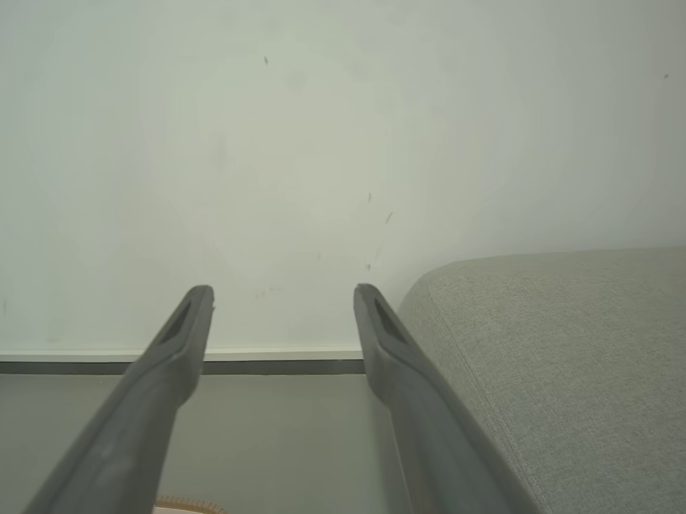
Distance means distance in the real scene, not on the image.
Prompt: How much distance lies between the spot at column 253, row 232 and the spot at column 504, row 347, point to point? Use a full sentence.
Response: distance from the spot at column 253, row 232 to the spot at column 504, row 347 is roughly 42.5cm

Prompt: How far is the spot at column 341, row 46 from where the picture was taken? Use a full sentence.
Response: The photo places the spot at column 341, row 46 at a depth of 50.6cm.

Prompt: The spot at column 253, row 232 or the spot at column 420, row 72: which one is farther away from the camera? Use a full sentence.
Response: Of the spot at column 253, row 232 and the spot at column 420, row 72, the more distant from the viewpoint is the spot at column 253, row 232.

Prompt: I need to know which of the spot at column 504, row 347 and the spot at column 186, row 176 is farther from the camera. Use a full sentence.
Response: Between the spot at column 504, row 347 and the spot at column 186, row 176, the more distant from the lens is the spot at column 186, row 176.

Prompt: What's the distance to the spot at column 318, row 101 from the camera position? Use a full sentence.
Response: Measured from the camera, the spot at column 318, row 101 is 53.3cm away.

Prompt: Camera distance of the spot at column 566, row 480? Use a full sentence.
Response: Along the camera's viewing axis, the spot at column 566, row 480 is 23.2cm out.

